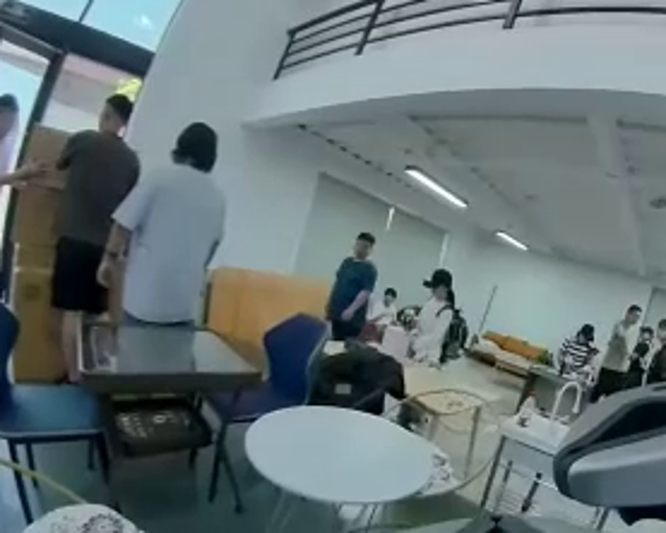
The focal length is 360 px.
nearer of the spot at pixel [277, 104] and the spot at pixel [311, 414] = The spot at pixel [311, 414].
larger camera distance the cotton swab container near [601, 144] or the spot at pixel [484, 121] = Not in the image.
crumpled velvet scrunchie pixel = No crumpled velvet scrunchie in this image.
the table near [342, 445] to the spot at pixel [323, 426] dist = 0.11 m.
